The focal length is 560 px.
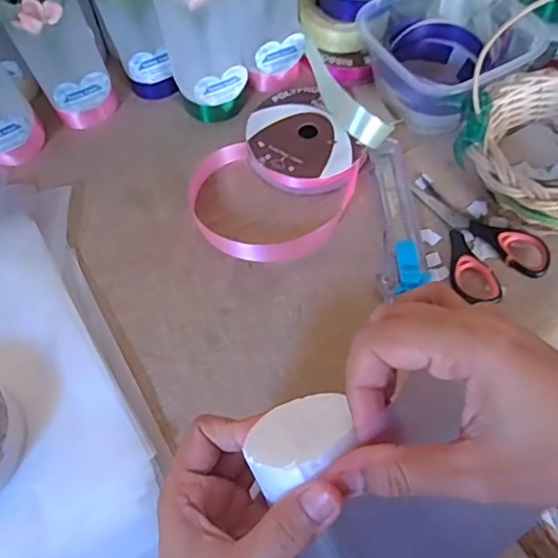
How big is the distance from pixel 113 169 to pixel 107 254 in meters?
0.082

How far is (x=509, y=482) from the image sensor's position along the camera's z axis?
0.198 metres

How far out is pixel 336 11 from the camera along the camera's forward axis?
476mm

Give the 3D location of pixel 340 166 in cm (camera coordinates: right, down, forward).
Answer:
(4.6, -8.3, 42.5)

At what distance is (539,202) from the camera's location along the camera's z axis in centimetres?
36.3

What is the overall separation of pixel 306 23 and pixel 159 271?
251 mm

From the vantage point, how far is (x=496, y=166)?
1.235 ft

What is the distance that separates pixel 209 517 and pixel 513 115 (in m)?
0.360

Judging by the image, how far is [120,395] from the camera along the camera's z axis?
356mm

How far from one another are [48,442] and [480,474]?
259 mm

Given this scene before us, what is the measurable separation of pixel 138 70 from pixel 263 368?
0.894 feet

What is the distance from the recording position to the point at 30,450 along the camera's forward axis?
33.9 cm

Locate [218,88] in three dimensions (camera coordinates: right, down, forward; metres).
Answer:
(-0.048, -0.150, 0.450)

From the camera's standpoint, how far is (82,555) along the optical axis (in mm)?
307

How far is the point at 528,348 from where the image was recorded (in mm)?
205

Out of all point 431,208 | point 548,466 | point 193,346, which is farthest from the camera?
point 431,208

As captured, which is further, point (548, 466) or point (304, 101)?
point (304, 101)

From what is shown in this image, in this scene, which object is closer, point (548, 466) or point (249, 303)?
point (548, 466)

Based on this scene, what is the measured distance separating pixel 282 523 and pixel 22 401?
0.735 feet

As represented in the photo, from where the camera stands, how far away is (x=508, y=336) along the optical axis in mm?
205

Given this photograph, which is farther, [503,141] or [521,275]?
[503,141]

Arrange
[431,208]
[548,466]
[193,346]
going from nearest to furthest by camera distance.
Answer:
[548,466] < [193,346] < [431,208]

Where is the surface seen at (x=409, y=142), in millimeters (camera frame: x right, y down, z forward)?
(105, -109, 460)
